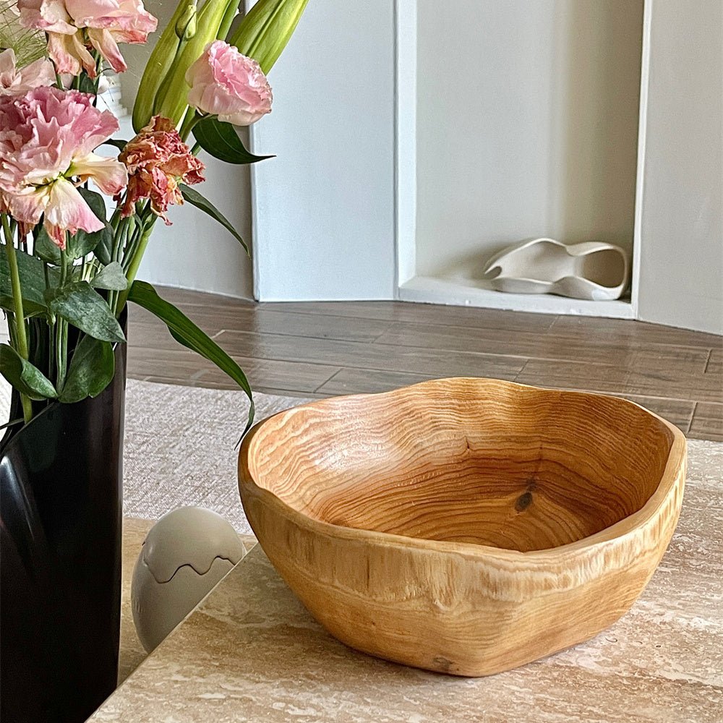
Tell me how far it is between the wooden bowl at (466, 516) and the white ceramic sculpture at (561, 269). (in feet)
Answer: 9.6 feet
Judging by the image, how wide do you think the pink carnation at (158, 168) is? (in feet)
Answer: 0.2 feet
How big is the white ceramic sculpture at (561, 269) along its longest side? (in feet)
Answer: 1.2 feet
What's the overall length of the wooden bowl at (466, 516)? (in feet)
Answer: 1.0 feet
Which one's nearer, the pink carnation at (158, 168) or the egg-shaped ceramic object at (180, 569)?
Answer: The pink carnation
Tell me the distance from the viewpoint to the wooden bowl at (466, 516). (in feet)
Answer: 4.1 feet
